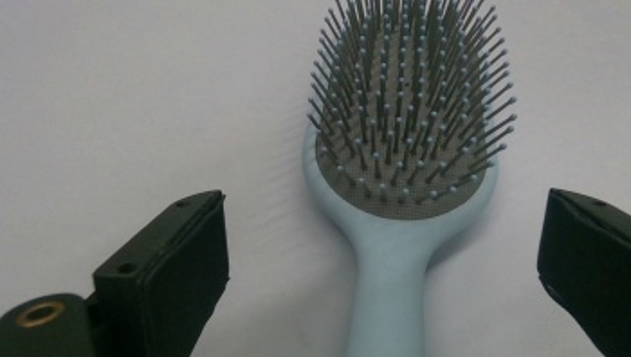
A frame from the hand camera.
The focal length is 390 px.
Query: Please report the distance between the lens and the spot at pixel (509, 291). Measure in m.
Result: 0.129 metres
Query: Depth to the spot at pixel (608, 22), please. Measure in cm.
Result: 19.5 centimetres
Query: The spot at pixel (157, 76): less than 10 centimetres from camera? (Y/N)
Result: N
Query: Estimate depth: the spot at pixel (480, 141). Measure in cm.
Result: 12.1 centimetres
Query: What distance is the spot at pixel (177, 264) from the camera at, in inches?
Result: 2.9 inches
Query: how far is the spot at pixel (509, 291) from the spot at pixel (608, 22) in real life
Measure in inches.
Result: 6.4 inches
